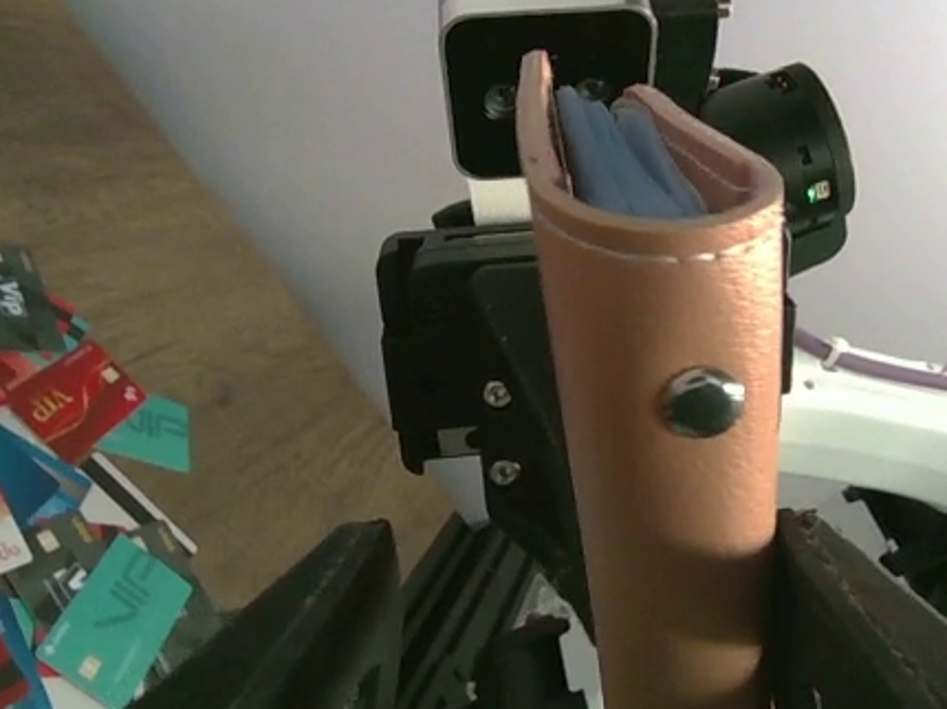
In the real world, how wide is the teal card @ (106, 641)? 2.1 inches
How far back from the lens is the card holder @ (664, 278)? 2.8 inches
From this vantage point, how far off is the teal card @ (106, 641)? 17.6 inches
